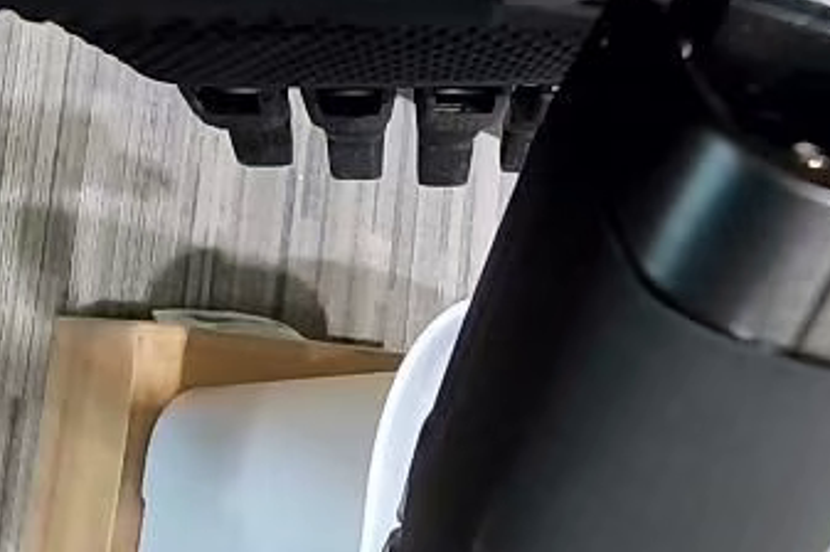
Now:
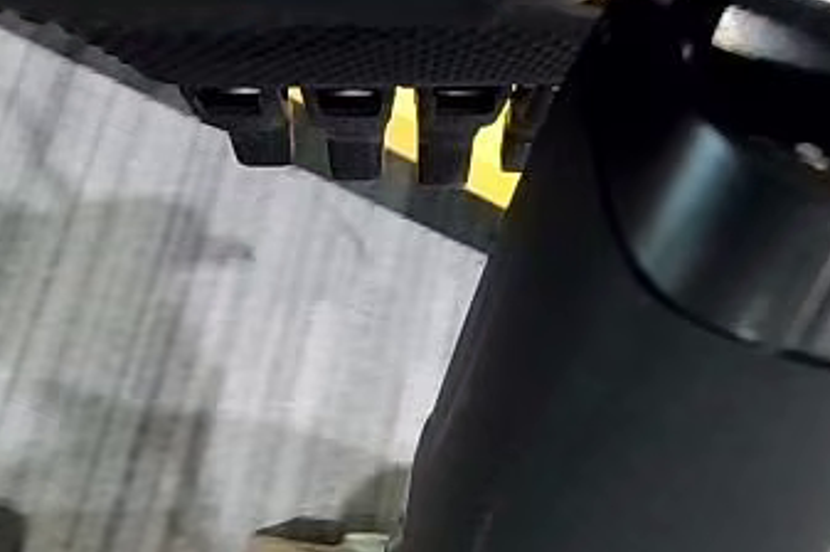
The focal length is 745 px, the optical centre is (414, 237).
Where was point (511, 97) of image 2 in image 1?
on the gripper
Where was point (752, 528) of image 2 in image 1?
on the gripper
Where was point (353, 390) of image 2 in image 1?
[148, 184]
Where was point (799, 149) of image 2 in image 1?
on the gripper
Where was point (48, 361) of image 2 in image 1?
out of view
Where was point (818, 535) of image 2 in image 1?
on the gripper
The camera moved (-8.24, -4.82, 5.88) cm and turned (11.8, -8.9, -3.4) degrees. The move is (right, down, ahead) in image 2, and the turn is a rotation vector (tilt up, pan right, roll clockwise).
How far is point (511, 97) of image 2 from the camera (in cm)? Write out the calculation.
In image 1: it moves with the camera, so can't triangulate
Depth ≈ 13.0 cm
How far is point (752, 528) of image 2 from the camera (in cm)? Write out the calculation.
In image 1: it moves with the camera, so can't triangulate
Depth ≈ 6.9 cm
